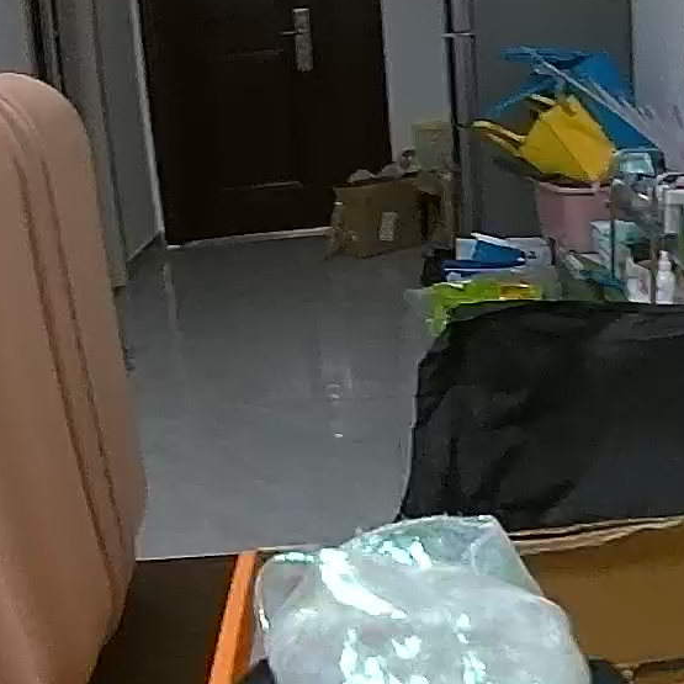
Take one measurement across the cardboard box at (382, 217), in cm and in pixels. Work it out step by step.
Real size: about 41.1 cm
Edges: (332, 223), (425, 212)
Size in pixels = sqrt((425 - 332)^2 + (223 - 212)^2) = 94 px
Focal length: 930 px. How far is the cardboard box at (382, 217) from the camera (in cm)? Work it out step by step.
Distance from the camera = focal length * real size / size in pixels = 930 * 41.1 / 94 = 406.6 cm
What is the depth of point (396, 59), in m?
4.23
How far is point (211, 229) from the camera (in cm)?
452.6
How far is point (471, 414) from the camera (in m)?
1.10
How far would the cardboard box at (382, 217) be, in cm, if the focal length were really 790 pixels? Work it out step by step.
Distance from the camera = focal length * real size / size in pixels = 790 * 41.1 / 94 = 345.4 cm
